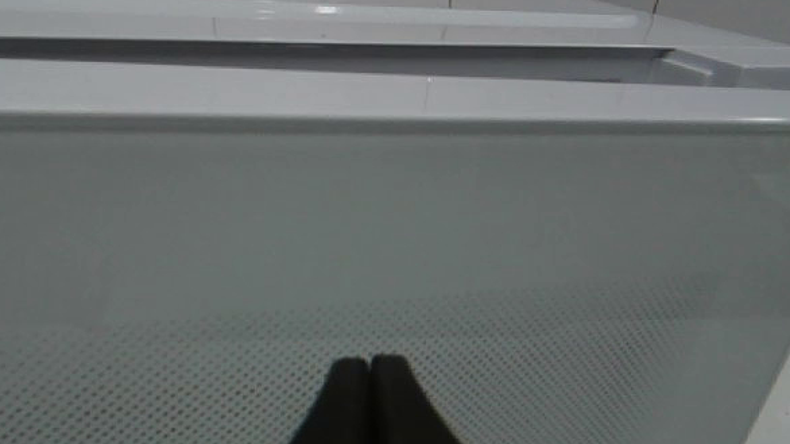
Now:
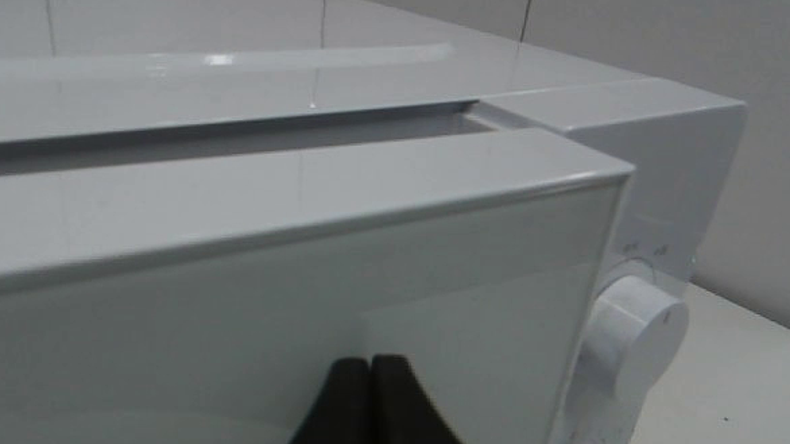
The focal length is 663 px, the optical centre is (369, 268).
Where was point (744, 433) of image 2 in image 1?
out of view
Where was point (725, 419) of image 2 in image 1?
out of view
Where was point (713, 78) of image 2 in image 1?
out of view
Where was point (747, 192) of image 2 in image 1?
out of view
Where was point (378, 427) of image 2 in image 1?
on the gripper
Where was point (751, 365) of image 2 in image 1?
out of view
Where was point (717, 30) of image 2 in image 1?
out of view
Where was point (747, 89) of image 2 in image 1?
out of view
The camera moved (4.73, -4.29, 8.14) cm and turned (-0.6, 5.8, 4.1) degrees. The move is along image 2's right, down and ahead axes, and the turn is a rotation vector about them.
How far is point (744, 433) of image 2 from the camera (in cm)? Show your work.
Match in image 1: out of view, so can't triangulate
Depth ≈ 46.5 cm
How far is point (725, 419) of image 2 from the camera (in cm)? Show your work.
Match in image 1: out of view, so can't triangulate
Depth ≈ 47.8 cm
